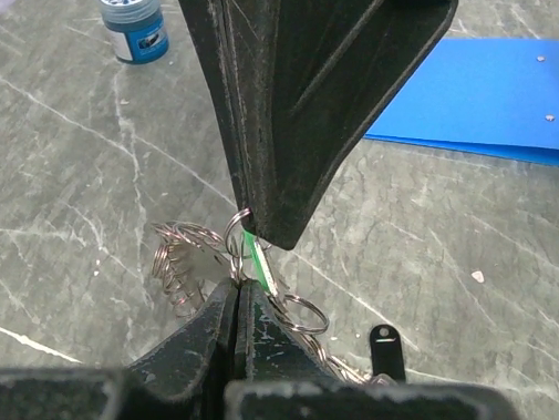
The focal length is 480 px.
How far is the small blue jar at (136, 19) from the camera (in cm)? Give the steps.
Physical span ≈ 6.1 cm
Opposite edges: (107, 29), (161, 11)
Span in the image = √((161 - 107)² + (29 - 11)²) = 57 px
Depth = focal length · physical span / span in the image = 480 · 6.1 / 57 = 51.4 cm
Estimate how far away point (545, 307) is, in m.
0.35
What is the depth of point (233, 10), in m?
0.10
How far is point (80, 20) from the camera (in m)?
0.60
